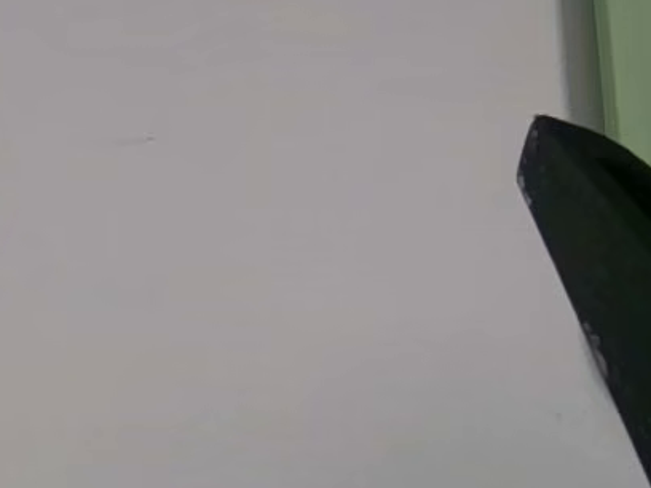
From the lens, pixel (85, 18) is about 0.32 m away.
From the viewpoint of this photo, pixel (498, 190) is 0.35 m away.
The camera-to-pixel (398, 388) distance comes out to 0.33 m.
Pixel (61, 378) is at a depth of 0.30 m.
